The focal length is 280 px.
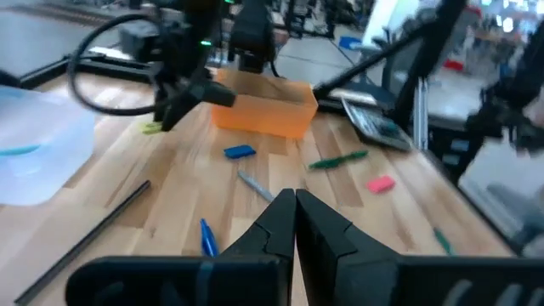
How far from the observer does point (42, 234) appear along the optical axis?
254 millimetres

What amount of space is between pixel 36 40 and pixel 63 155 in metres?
3.71

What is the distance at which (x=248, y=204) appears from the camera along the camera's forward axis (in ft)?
1.11

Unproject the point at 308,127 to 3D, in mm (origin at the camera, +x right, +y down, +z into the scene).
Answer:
(70, -55, 552)

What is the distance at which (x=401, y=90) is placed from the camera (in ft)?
2.04

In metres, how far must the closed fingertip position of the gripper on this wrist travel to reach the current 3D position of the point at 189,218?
0.23

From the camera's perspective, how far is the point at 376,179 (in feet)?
1.43

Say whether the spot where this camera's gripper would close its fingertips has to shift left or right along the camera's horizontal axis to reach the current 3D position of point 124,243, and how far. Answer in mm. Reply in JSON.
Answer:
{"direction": "left", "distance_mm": 153}

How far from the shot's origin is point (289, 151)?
461 mm

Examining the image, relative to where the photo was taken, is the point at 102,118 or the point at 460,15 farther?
the point at 460,15

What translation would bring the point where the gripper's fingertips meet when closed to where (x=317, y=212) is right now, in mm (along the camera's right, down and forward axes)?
(3, -2, -28)

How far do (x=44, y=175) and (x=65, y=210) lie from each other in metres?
0.04

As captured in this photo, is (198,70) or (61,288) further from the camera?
(198,70)

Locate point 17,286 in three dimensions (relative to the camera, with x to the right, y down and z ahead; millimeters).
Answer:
(-200, 103, 213)

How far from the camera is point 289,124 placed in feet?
1.58

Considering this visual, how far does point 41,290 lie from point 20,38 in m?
3.89

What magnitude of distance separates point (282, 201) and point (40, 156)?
0.28 m

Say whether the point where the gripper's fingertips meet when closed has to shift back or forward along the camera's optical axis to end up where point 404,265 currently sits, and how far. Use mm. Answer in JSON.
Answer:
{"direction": "back", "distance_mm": 74}

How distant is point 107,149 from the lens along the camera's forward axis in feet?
1.23

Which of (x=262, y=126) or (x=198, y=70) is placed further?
(x=262, y=126)

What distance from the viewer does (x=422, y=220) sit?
0.38 meters

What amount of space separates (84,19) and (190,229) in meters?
4.74

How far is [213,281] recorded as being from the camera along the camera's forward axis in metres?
0.04

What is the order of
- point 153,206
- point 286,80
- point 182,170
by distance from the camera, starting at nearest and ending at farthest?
point 153,206 < point 182,170 < point 286,80

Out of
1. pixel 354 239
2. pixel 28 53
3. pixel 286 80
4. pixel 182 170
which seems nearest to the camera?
pixel 354 239

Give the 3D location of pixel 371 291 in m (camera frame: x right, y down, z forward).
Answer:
(0.015, 0.022, 0.043)
